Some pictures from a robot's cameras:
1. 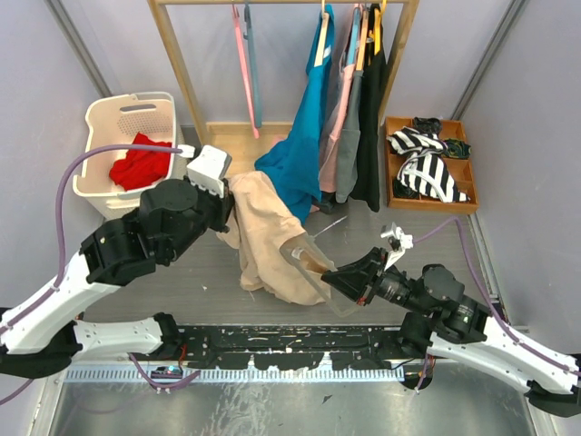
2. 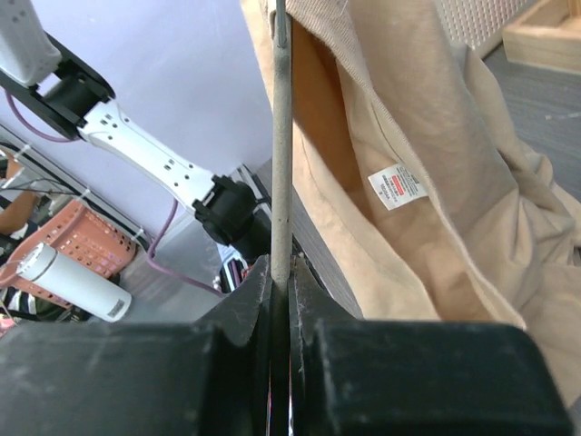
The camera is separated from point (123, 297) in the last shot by 0.746m.
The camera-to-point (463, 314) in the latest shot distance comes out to 0.239m.
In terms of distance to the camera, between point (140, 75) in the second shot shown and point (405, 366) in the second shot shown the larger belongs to point (140, 75) in the second shot shown.
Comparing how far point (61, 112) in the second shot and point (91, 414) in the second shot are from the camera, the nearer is point (91, 414) in the second shot.
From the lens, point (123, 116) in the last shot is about 0.498m away.
